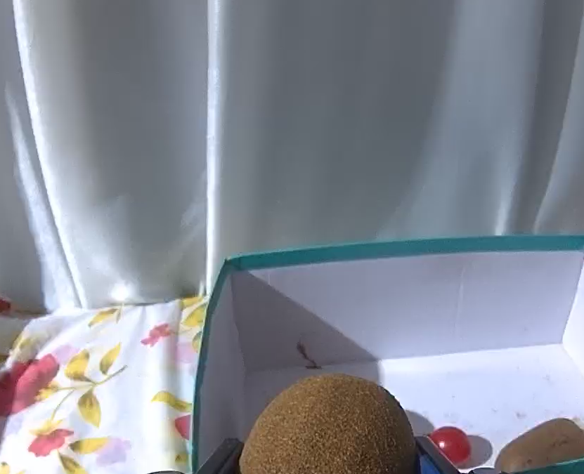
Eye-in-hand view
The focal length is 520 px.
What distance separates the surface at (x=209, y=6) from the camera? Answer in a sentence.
The estimated depth of the surface at (x=209, y=6) from the camera is 38.2 cm.

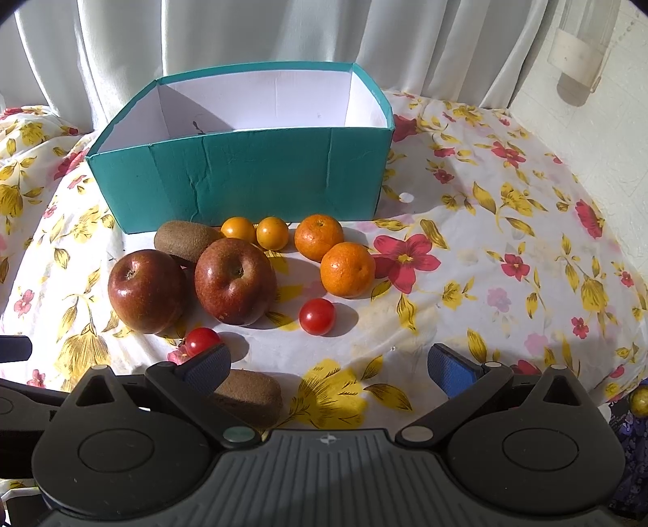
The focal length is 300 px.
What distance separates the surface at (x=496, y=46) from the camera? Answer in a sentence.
The estimated depth of the surface at (x=496, y=46) from the camera is 42.3 cm.

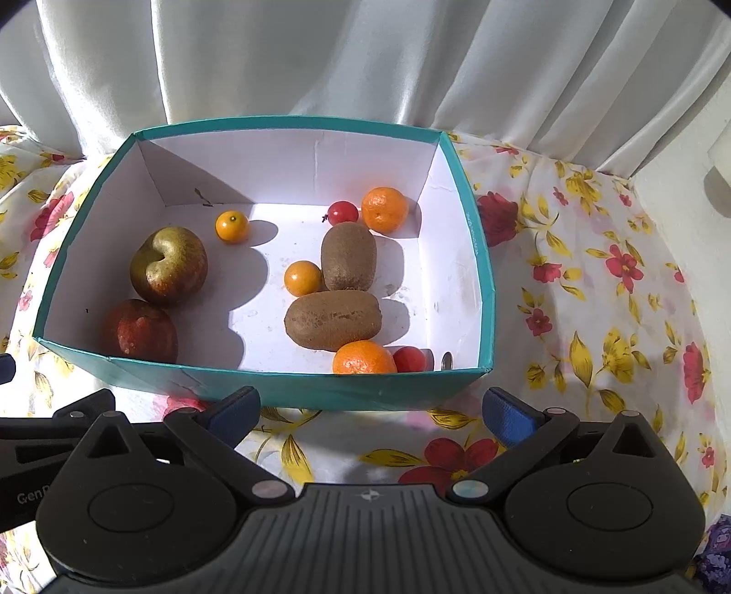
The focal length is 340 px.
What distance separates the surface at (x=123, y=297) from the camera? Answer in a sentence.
The estimated depth of the surface at (x=123, y=297) from the camera is 25.8 cm.

